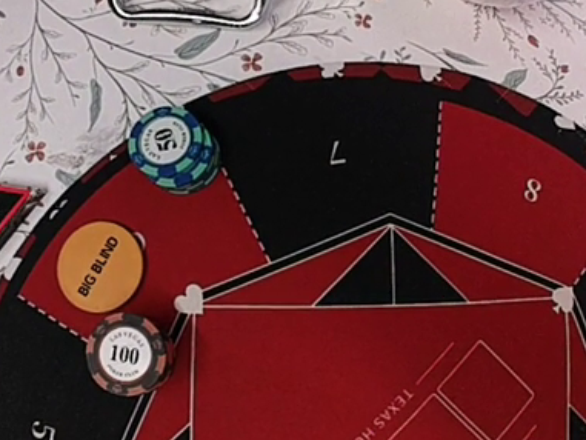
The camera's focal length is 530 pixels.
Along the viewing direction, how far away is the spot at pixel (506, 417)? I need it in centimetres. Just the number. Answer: 24.8
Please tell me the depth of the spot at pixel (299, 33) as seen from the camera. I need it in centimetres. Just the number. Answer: 30.6
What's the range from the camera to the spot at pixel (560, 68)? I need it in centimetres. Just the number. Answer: 30.5
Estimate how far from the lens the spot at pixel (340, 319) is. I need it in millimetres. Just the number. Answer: 261
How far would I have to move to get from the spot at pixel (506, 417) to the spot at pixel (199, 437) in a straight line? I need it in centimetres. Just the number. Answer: 15.9
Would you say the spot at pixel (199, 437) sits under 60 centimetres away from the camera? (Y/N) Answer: Y
